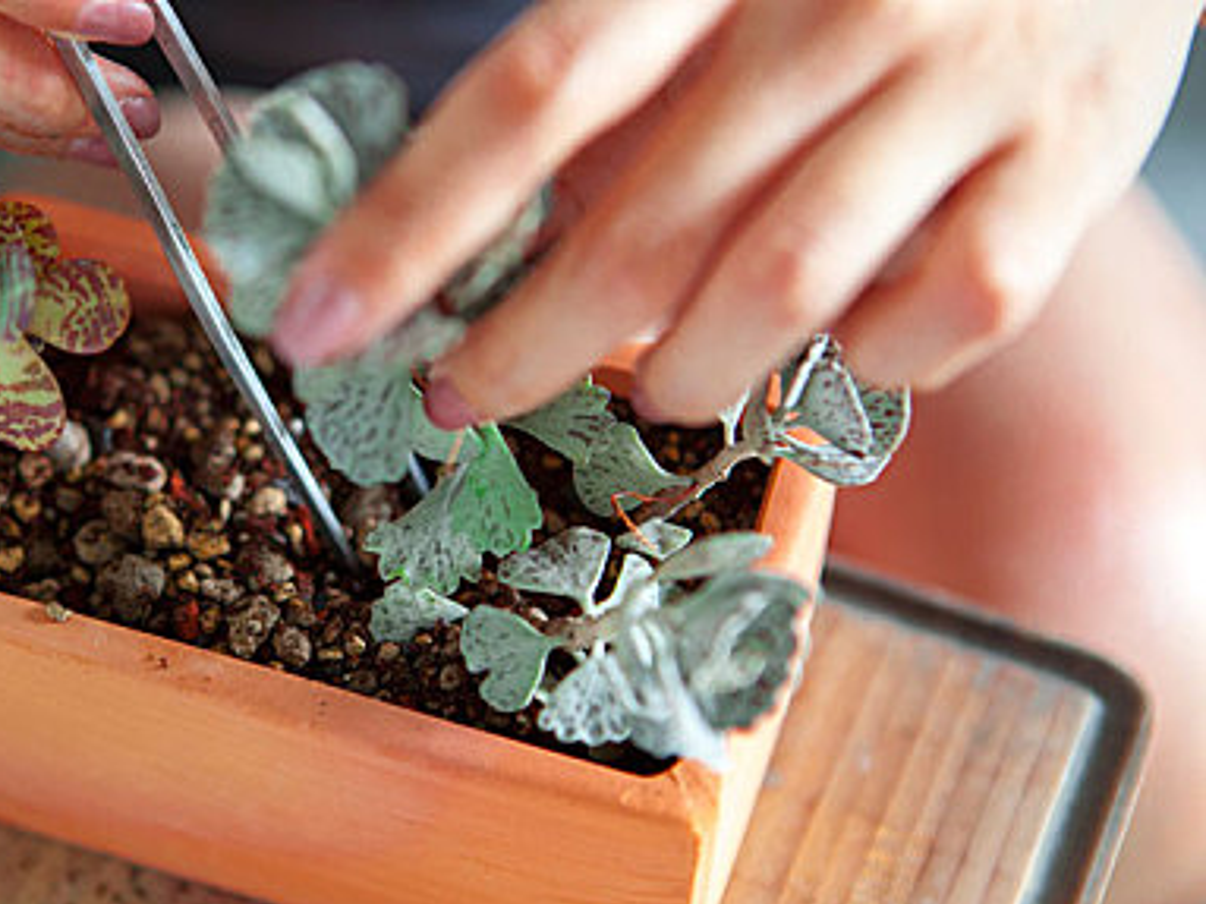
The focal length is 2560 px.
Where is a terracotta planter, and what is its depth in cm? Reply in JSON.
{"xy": [269, 751], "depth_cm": 42.8}
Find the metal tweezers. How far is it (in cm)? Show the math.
Pixel: (184, 253)
Edge pixels: (152, 1), (354, 568)
Apparent size = √((354 − 152)² + (568 − 1)²) = 602 px
Physical size ≈ 9.8 cm
Depth = focal length × physical size / apparent size = 2560 × 9.8 / 602 = 41.7 cm
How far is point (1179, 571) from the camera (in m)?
0.570
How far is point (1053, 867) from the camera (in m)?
0.476
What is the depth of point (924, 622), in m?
0.510
